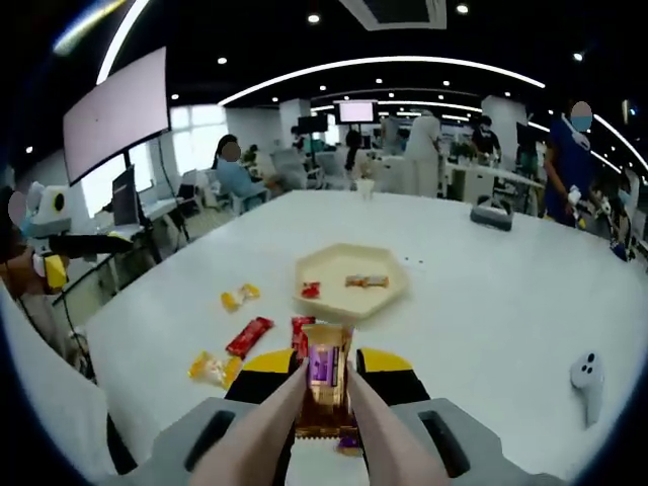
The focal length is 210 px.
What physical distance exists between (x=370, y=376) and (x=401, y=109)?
680.8cm

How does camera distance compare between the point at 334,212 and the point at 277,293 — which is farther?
the point at 334,212

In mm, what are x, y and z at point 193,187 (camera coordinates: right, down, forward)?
(-1567, -738, 2086)

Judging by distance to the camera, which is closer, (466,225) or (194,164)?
(466,225)

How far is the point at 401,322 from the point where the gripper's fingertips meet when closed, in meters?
0.21

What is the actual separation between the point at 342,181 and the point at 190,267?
204.8cm

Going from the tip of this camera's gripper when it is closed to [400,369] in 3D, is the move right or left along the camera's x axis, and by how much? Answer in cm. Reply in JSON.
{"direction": "right", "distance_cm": 2.0}

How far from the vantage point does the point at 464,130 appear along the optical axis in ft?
14.54

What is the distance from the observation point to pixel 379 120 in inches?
98.81

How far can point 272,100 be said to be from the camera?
5.04 metres

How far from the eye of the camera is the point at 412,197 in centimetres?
90.0

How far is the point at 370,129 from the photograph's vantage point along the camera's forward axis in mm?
4675

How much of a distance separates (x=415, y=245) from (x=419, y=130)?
1.87m

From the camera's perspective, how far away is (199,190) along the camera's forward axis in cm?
399.2

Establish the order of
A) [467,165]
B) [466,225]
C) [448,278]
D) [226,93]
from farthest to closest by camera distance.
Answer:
[226,93]
[467,165]
[466,225]
[448,278]

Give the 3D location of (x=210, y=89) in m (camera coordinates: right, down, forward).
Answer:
(-2.513, -3.448, 3.089)

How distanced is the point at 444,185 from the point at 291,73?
3535 millimetres

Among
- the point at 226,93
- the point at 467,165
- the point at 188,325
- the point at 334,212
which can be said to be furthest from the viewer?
the point at 226,93

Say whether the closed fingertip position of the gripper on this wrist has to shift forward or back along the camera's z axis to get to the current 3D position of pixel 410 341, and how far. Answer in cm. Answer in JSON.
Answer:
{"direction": "forward", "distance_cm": 14.4}

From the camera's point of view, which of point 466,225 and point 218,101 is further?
point 218,101

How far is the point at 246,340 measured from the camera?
27.9cm

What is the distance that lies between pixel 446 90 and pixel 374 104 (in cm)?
351.4

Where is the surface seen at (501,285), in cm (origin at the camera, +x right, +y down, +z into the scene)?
(36.3, 7.2, 33.5)

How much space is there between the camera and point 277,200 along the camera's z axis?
1015mm

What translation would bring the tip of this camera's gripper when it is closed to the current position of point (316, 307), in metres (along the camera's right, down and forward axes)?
(-0.029, 0.034, 0.205)

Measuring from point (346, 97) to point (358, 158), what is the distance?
4.43 m

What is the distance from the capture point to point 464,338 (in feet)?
0.83
